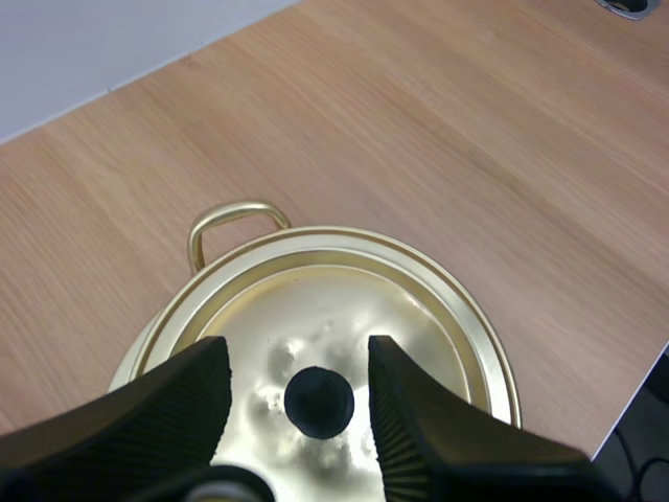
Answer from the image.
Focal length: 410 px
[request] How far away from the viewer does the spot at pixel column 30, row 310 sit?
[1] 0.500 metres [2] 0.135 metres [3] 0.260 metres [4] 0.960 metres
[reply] [3]
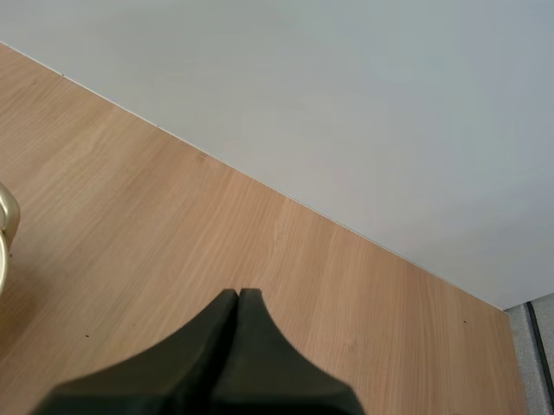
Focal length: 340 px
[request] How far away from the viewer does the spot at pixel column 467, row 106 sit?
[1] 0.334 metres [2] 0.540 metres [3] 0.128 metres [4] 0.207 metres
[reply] [1]
